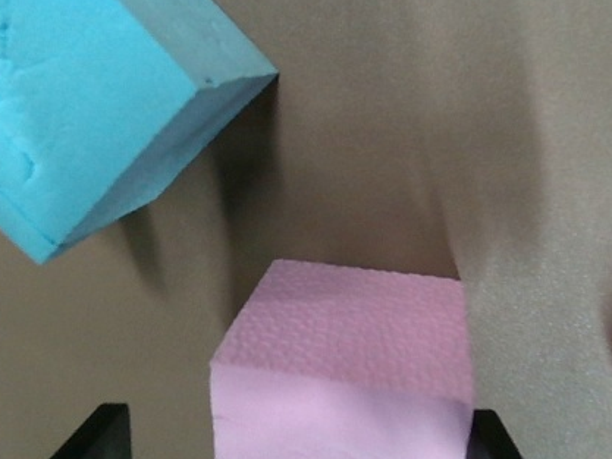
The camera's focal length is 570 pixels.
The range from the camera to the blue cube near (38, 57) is 11.6cm.
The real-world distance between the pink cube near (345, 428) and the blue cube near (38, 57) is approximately 10.2cm.
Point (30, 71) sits 11.7cm from the camera.
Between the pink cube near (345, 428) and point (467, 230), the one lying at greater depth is point (467, 230).
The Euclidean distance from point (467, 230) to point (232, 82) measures 8.2cm.
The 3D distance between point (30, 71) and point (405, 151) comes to 9.8cm.
